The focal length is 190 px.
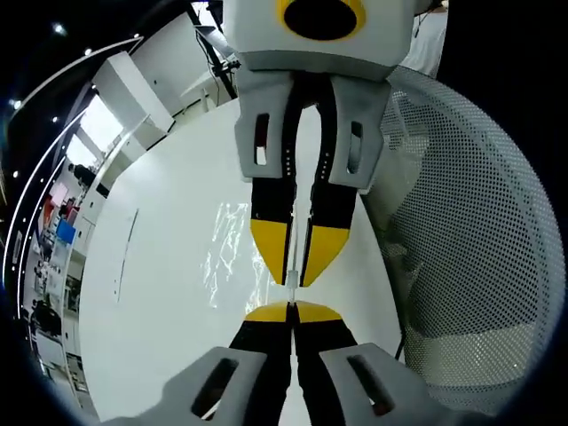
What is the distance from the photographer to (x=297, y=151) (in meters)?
0.343

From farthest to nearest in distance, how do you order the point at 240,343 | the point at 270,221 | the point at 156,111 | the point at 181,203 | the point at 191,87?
1. the point at 156,111
2. the point at 191,87
3. the point at 181,203
4. the point at 270,221
5. the point at 240,343

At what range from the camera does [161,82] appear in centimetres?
281.0

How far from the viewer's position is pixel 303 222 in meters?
0.261

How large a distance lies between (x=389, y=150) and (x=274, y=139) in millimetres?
185

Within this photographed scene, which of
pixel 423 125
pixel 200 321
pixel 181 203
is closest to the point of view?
pixel 423 125

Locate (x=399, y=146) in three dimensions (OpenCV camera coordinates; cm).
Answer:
(13.7, -8.2, 19.2)

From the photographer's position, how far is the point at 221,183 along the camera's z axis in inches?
14.33

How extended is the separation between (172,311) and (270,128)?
0.322 m

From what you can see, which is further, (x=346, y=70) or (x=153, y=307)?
(x=153, y=307)

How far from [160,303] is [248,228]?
0.752 feet

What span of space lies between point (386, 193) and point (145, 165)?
89.5 centimetres

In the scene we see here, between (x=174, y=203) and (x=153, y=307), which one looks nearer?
(x=153, y=307)

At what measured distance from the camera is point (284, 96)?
86 mm

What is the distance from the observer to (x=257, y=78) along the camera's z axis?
0.081 m

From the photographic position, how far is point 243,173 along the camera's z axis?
0.343ft

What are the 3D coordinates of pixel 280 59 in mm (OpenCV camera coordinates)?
(-4, -73, 67)

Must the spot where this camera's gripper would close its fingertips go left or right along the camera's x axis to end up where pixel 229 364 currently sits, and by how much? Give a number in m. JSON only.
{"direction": "left", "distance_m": 0.019}

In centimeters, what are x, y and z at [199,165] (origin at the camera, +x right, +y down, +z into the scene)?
(-23.2, -12.4, 43.7)

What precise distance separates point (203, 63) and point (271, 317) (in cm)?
476.4

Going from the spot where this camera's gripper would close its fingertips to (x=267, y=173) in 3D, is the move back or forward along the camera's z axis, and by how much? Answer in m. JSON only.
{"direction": "back", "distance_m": 0.021}

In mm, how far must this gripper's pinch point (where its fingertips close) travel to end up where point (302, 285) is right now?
12

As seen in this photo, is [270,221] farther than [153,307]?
No

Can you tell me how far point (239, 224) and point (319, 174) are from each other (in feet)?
0.716

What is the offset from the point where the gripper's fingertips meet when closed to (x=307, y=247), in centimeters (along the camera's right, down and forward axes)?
(1.4, -3.0, -1.1)

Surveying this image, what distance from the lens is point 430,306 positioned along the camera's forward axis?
0.142 meters

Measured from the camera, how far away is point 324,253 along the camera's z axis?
0.113m
